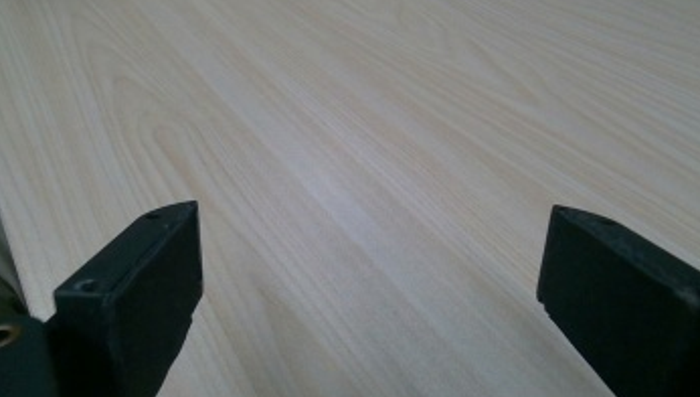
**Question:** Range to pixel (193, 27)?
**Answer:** About 264 millimeters.

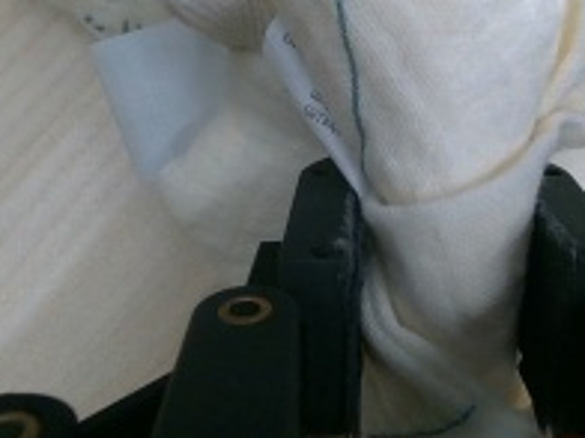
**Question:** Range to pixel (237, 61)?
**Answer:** About 110 millimeters.

